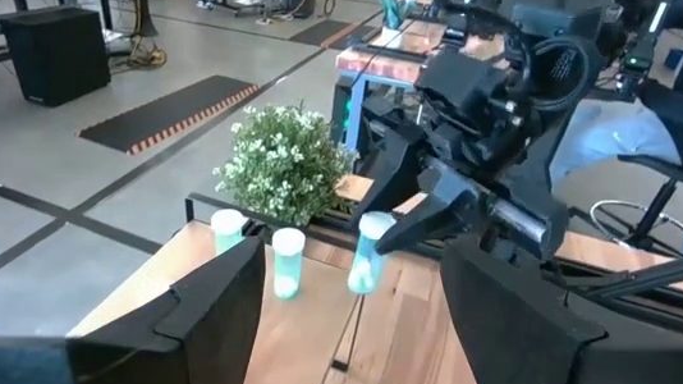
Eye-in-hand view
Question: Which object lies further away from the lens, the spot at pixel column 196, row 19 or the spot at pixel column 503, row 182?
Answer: the spot at pixel column 196, row 19

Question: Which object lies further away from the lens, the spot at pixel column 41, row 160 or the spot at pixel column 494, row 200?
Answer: the spot at pixel column 41, row 160

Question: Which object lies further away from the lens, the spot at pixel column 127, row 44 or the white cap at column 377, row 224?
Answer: the spot at pixel column 127, row 44

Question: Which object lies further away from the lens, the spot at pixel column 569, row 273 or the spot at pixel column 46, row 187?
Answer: the spot at pixel column 46, row 187

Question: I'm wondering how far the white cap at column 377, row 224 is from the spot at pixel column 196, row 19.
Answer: about 5.51 metres

